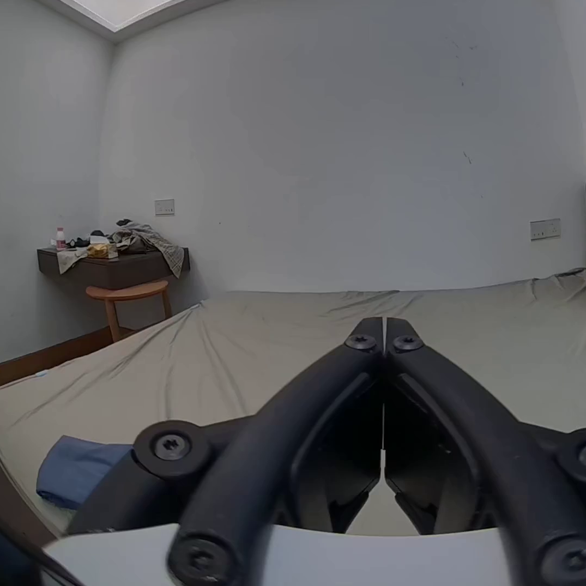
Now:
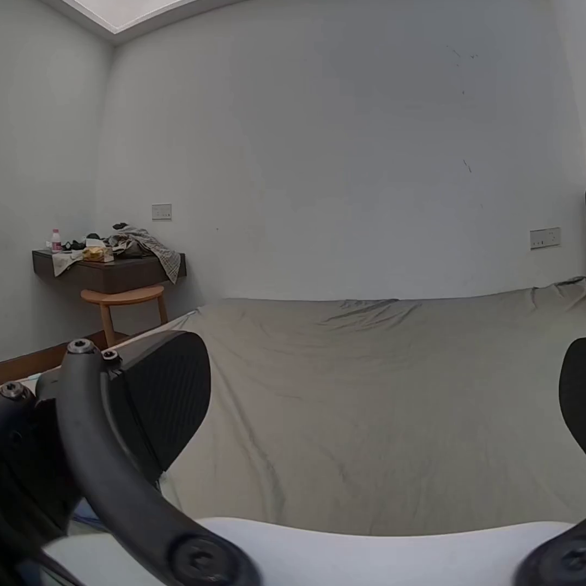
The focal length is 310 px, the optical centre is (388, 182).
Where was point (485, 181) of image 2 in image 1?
[485, 173]
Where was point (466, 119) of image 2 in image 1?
[466, 111]
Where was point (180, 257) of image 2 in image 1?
[184, 251]
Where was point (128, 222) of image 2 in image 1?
[131, 218]
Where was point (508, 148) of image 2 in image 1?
[508, 139]
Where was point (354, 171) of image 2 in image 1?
[355, 164]
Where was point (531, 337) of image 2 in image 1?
[530, 329]
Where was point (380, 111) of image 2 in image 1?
[379, 104]
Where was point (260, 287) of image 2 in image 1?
[263, 279]
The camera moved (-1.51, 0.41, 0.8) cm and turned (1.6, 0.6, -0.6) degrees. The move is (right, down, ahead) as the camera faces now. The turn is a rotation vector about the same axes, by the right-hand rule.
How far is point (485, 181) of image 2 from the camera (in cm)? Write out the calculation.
In image 1: (485, 173)
Lens distortion: small
Corrected for the turn = (485, 173) rotated by (-1.6, -0.6, 0.6) degrees = (481, 183)
Shift in x = 481 - 485 = -4 px, too small to triangulate
Depth by eye: about 151.0 cm
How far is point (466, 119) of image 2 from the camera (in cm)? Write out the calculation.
In image 1: (466, 111)
Lens distortion: small
Corrected for the turn = (466, 111) rotated by (-1.6, -0.6, 0.6) degrees = (463, 121)
Shift in x = 463 - 466 = -3 px, too small to triangulate
Depth by eye: about 154.8 cm
